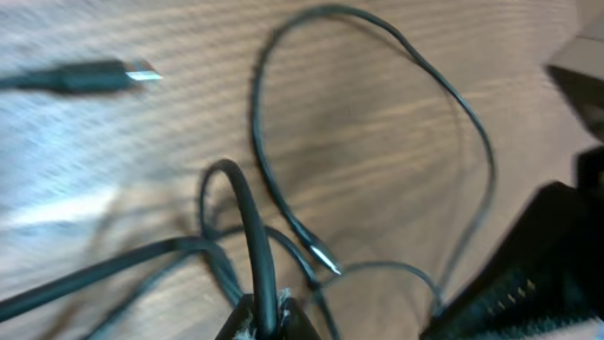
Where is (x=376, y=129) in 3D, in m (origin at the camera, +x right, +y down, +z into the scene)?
(0.053, -0.029, 0.285)

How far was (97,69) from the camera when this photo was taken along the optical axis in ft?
0.507

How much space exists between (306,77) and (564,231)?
0.156 metres

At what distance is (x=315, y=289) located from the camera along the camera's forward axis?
0.745 ft

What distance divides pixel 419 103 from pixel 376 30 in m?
0.072

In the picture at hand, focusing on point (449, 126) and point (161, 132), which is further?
point (449, 126)

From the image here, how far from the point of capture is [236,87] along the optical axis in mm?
203

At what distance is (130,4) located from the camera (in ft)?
0.550

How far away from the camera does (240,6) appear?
21.0 centimetres

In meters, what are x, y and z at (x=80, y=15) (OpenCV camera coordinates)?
(-0.091, -0.064, 0.152)

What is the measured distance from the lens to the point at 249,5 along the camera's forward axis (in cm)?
21.5

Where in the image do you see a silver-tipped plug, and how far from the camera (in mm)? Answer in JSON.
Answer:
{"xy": [323, 262], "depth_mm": 225}

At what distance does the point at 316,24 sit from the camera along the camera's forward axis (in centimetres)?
25.1

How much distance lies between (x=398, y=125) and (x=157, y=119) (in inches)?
7.63

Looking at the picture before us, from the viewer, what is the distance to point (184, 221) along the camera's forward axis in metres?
0.175

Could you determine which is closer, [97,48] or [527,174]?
[97,48]

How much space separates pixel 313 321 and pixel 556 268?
0.130m
